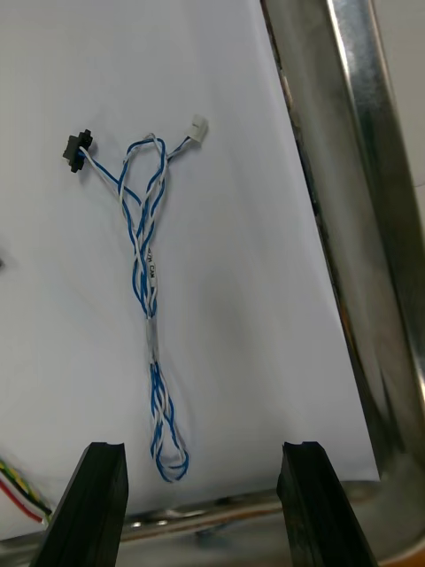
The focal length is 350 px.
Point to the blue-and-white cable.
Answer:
(150, 301)

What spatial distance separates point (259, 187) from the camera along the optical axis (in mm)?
127

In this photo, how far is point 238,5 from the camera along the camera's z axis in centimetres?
11.7

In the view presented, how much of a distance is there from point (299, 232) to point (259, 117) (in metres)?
0.043

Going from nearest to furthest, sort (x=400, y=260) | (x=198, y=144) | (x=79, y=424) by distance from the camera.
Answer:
(x=400, y=260), (x=198, y=144), (x=79, y=424)

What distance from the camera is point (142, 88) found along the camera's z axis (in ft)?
0.408

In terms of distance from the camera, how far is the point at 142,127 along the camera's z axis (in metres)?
0.127

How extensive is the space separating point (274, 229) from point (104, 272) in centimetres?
6.8

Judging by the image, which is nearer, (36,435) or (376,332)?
(376,332)

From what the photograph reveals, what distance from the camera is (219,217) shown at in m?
0.131

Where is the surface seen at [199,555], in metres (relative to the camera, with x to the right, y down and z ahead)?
(-0.002, 0.111, 0.141)

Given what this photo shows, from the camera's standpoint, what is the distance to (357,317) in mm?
130

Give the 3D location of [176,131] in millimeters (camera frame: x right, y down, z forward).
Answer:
(-10, -55, 126)

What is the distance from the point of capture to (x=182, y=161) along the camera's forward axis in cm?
12.8

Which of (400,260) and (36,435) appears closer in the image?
(400,260)

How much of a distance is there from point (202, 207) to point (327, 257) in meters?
0.050

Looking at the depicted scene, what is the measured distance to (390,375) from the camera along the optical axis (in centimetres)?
12.1
